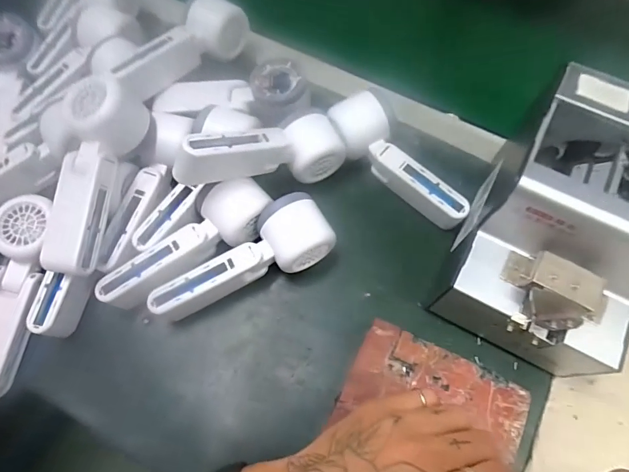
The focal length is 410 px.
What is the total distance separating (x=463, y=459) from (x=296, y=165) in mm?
267

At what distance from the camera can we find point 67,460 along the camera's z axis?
3.178 ft

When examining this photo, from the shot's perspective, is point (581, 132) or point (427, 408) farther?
point (581, 132)

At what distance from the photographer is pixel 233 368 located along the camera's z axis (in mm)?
358

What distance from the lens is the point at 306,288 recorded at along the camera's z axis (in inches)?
15.25

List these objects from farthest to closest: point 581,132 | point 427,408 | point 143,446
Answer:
1. point 143,446
2. point 581,132
3. point 427,408

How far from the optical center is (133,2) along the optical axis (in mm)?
493

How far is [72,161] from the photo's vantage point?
1.125 feet

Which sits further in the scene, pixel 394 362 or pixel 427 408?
pixel 394 362

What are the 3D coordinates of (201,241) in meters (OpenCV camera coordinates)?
(-0.099, 0.005, 0.356)

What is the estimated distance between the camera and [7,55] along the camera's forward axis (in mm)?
428

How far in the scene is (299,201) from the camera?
14.47 inches

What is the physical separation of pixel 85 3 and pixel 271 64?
0.24 m

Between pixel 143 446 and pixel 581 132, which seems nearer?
pixel 581 132

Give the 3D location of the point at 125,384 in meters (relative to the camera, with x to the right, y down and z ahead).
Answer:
(-0.164, 0.129, 0.354)

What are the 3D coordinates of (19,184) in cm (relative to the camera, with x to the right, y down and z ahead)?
(-27.5, -4.8, 38.1)

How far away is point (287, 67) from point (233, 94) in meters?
0.06

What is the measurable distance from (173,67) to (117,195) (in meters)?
0.16

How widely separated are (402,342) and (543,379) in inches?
5.28

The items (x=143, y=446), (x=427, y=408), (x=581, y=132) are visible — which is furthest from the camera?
(x=143, y=446)

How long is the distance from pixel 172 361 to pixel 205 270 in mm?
91

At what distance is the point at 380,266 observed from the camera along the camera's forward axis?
0.40 m

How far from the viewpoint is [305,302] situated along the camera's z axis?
38.1 centimetres
